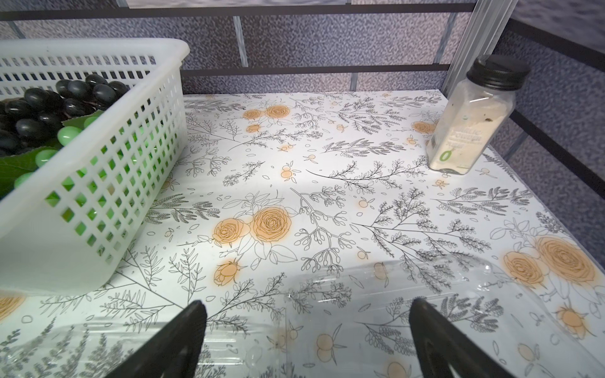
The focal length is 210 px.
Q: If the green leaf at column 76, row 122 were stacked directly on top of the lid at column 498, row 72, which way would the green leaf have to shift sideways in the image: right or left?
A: right
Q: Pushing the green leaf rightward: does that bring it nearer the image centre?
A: yes
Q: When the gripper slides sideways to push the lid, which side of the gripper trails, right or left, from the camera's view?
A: left
